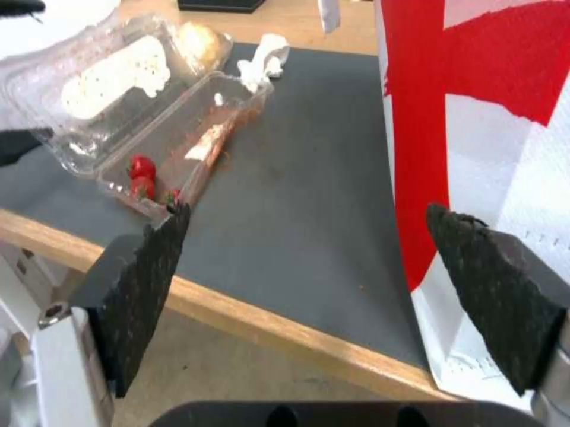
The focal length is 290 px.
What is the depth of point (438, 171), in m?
0.151
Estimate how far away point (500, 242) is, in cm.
8.9
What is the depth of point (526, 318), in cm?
7.6
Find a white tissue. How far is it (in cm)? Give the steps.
Position in the image: (266, 64)
Opposite edges: (244, 84), (286, 41)
Apparent size = √((286 - 244)² + (84 - 41)²) = 60 px
True size ≈ 8.8 cm
Depth = focal length · true size / apparent size = 290 · 8.8 / 60 = 42.5 cm
